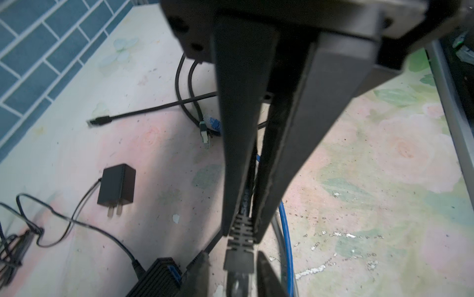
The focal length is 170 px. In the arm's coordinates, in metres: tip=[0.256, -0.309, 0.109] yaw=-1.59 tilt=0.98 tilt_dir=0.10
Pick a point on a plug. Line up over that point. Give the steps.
Plug: at (239, 259)
Going straight down, the gripper lands at: (229, 258)
Error right in the image ≈ 0.008 m
Error up in the image ≈ 0.000 m
Image right, in the arm's axes = (cos(yaw), sin(yaw)) = (cos(-1.59), sin(-1.59)) = (-0.019, -1.000)
Image up, in the arm's axes = (-sin(yaw), cos(yaw)) = (1.000, -0.019)
Move = error right × image right + error up × image up = 0.008 × (-0.019, -1.000) + 0.000 × (1.000, -0.019) = (0.000, -0.008) m
Target = tip + move = (0.256, -0.309) + (0.000, -0.008) = (0.256, -0.317) m
Distance to move = √(0.000² + (-0.008)²) = 0.008 m
Lined up before moving (within 0.02 m)? 0.008 < 0.02, so yes
